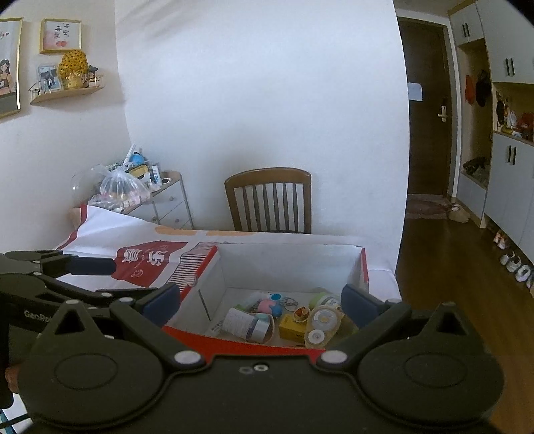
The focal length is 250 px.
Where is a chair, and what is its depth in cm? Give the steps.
Position in the image: (268, 200)
Opposite edges: (227, 200), (311, 200)
Apparent size = 311 − 227 = 84 px
True size ≈ 44.2 cm
Distance = focal length × true size ÷ apparent size = 250 × 44.2 ÷ 84 = 131.5 cm
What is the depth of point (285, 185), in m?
1.30
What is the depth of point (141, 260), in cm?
65.0
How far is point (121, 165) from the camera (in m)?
1.20
